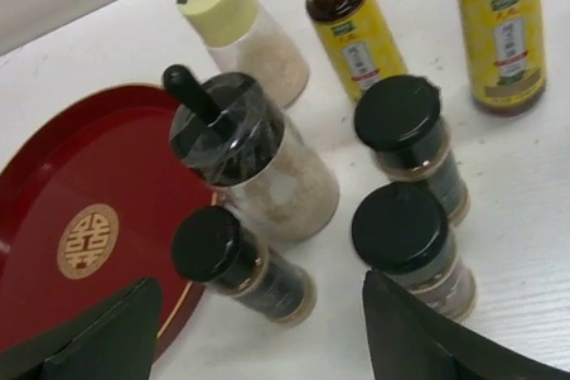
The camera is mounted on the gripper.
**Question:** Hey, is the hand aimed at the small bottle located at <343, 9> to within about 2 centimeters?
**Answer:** no

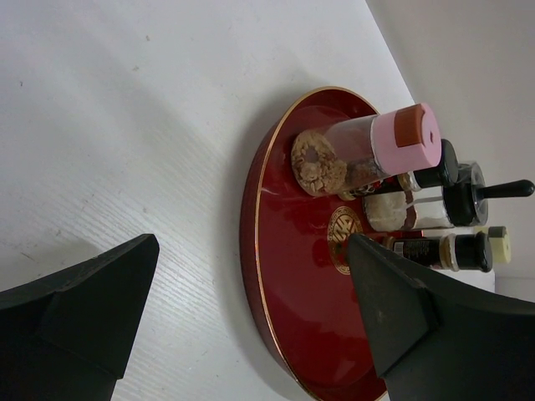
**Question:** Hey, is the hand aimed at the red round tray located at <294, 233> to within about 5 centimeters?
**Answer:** no

